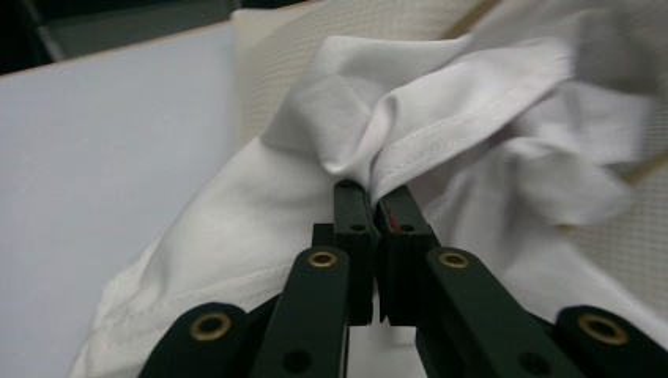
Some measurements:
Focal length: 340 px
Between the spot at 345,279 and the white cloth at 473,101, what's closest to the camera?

The spot at 345,279

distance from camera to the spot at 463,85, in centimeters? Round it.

About 11 centimeters

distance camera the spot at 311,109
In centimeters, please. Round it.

About 12 centimeters

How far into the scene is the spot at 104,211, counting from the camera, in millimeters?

About 199 millimeters

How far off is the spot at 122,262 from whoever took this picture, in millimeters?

About 174 millimeters

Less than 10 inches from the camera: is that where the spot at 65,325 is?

Yep

